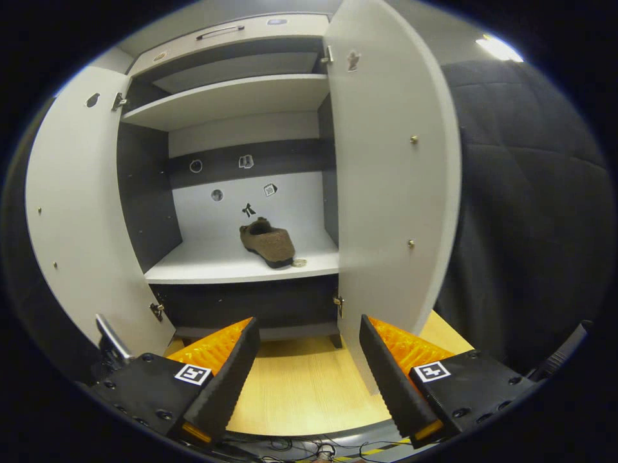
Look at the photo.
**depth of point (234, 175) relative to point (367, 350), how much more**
486 millimetres

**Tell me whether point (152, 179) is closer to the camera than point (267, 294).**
yes

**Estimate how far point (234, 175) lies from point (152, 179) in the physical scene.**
264 millimetres

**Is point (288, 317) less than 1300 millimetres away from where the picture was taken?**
yes

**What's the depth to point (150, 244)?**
427 millimetres

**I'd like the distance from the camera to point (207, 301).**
561 millimetres

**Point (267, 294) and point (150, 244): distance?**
394 millimetres

